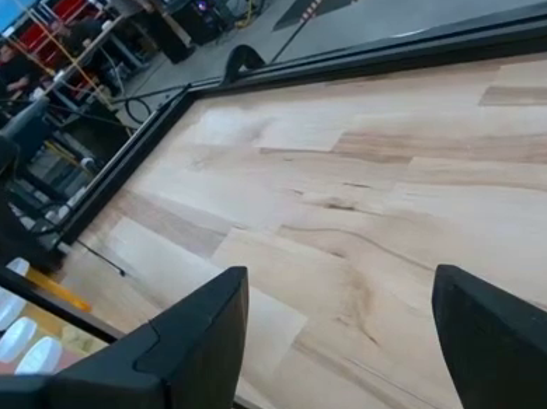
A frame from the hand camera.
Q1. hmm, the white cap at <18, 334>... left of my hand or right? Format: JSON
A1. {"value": "left"}

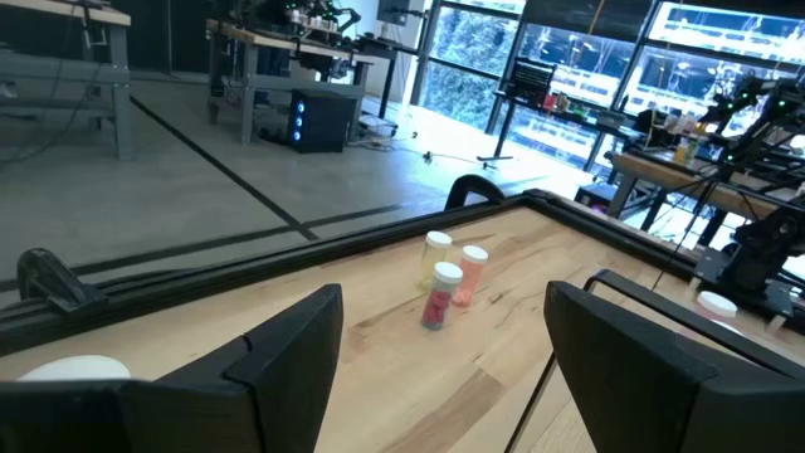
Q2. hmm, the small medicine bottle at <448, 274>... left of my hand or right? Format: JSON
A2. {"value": "right"}

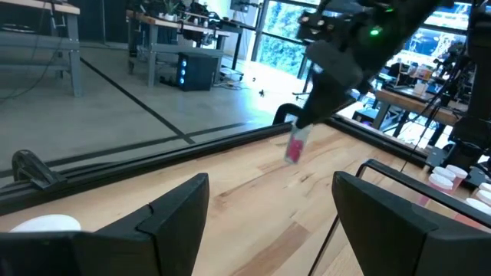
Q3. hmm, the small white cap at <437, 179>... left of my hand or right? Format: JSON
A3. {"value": "right"}

